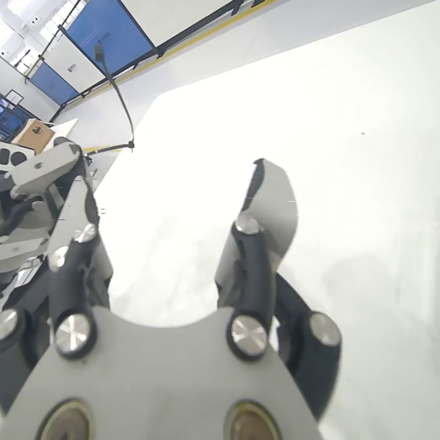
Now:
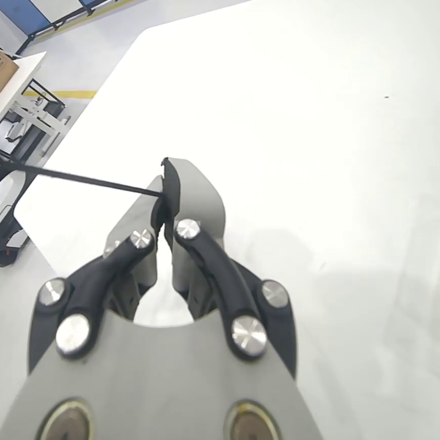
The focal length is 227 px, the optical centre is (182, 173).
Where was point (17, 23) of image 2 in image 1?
[52, 96]
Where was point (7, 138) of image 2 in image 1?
hidden
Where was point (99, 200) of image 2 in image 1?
[132, 241]
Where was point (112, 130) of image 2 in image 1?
[139, 180]
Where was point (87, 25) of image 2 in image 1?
[110, 91]
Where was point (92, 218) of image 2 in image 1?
[127, 258]
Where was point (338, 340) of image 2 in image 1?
[353, 345]
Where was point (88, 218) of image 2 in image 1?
[123, 258]
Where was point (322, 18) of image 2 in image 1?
[302, 76]
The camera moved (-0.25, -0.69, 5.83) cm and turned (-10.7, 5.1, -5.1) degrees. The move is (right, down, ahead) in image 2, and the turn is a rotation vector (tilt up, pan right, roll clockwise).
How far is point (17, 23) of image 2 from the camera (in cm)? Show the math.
In image 1: (52, 96)
Lens distortion: small
Corrected for the turn = (52, 96) rotated by (10.7, -5.1, 5.1) degrees = (20, 24)
Disparity in x = 20 - 17 = 3 px, too small to triangulate
Estimated depth ≈ 437.2 cm
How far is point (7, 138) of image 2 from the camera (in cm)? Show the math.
In image 1: hidden, so can't triangulate
Estimated depth ≈ 250.9 cm
